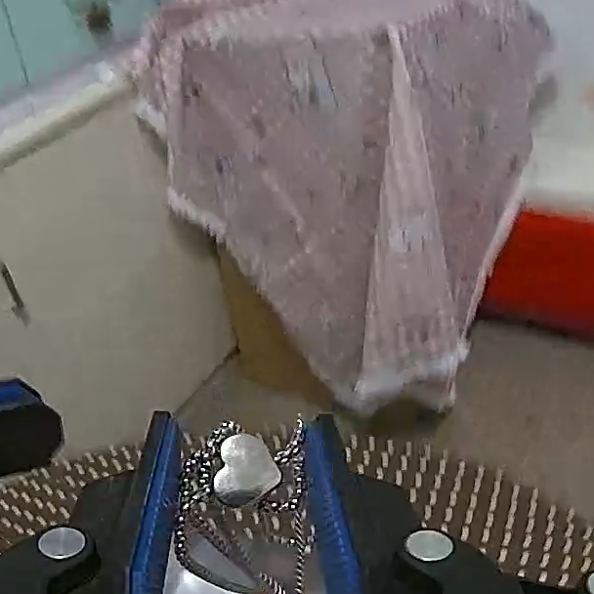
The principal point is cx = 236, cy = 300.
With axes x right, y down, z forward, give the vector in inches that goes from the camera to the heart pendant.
(0.1, 1.5, 4.7)

